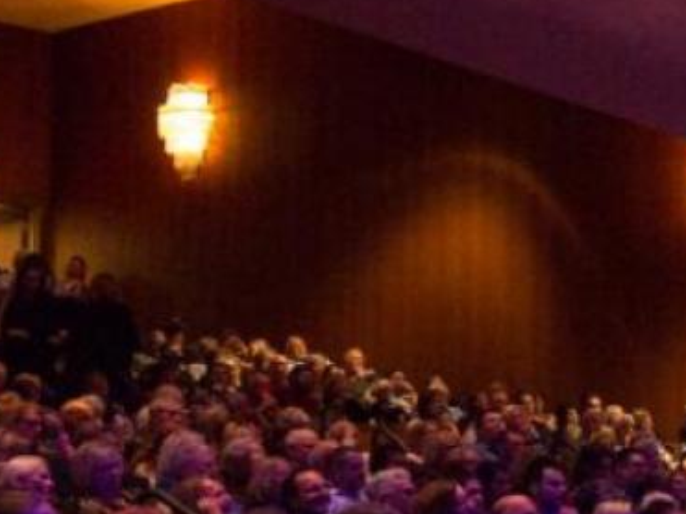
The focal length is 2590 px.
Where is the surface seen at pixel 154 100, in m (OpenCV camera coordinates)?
(-0.97, -0.87, 15.51)

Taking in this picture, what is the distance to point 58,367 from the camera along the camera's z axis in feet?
43.0

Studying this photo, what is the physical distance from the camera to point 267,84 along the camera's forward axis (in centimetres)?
1503

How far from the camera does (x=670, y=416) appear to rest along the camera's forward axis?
1407cm

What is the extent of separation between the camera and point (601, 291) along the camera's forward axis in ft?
46.4

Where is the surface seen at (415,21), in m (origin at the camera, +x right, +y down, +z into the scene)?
(0.35, -1.08, 12.30)

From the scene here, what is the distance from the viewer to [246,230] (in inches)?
599

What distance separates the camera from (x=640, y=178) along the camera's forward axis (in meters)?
14.0

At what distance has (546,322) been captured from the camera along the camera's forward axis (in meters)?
14.2

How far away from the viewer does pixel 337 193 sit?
14879mm

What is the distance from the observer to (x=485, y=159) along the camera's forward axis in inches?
567
